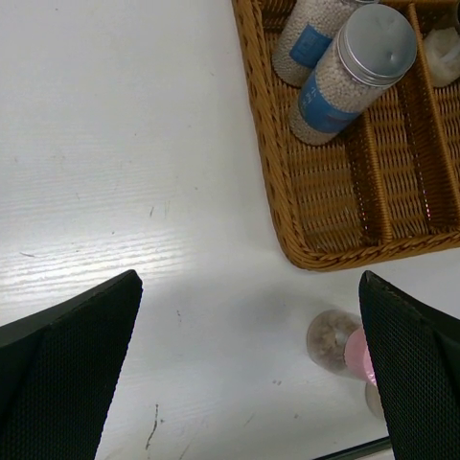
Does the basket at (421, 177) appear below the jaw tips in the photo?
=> no
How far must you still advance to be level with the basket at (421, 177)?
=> 24.3 centimeters
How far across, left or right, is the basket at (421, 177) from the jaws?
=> 18.6 centimeters right
